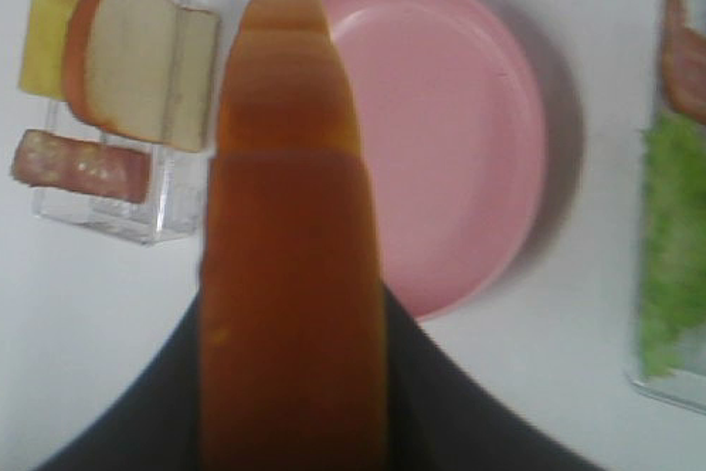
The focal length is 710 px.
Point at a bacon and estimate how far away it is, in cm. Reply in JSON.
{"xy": [80, 166], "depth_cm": 56.1}
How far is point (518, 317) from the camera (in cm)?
38.6
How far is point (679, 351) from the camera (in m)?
0.341
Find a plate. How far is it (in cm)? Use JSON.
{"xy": [444, 88], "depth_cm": 41.7}
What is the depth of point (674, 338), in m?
0.335
